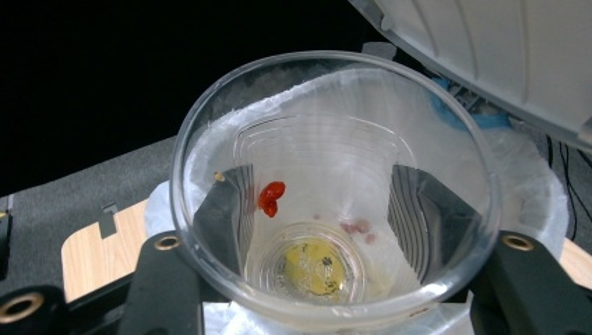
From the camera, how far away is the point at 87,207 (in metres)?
1.265

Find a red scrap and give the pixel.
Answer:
(271, 197)

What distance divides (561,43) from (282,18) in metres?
1.177

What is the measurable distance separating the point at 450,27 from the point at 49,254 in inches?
57.55

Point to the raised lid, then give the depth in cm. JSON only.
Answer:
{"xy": [503, 56], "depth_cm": 15.7}

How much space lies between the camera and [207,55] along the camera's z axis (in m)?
1.111

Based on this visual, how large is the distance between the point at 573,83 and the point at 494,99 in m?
0.055

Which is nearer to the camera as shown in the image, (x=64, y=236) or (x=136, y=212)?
(x=136, y=212)

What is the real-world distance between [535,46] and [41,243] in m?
1.550

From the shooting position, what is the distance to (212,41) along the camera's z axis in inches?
42.76

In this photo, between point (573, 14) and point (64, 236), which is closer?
point (573, 14)

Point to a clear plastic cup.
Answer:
[335, 236]

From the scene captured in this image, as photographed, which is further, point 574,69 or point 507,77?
point 507,77

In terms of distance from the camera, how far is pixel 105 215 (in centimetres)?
47.3

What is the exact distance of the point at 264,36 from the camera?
1181 millimetres

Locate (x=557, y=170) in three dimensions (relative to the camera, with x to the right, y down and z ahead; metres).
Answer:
(1.080, 0.016, 1.240)

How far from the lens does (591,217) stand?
1.108 metres

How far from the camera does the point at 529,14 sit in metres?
0.123

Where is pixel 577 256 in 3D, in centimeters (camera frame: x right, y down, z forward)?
(36.0, 11.4, 38.5)

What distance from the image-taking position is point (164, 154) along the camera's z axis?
141.4 centimetres
